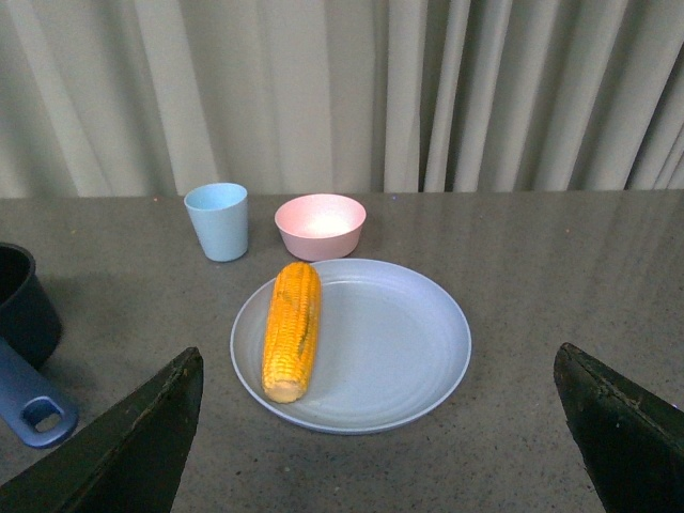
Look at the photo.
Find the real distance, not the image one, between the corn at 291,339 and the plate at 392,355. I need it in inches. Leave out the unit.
4.0
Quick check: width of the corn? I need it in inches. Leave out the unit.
1.8
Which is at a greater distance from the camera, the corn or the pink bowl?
pink bowl
